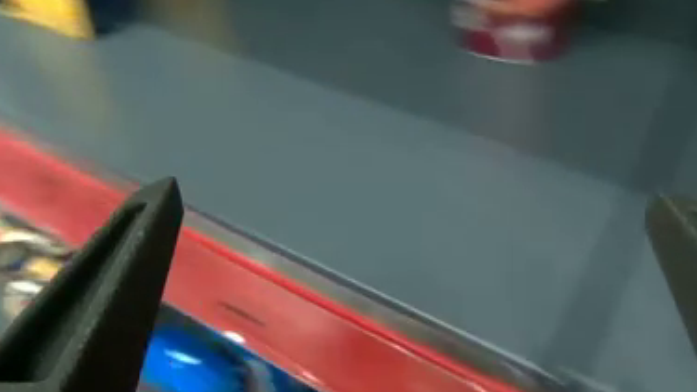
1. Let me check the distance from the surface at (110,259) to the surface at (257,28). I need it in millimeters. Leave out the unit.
375
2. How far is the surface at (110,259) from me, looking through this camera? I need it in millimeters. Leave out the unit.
101
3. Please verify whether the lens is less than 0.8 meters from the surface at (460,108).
yes
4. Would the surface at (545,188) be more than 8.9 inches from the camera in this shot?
yes
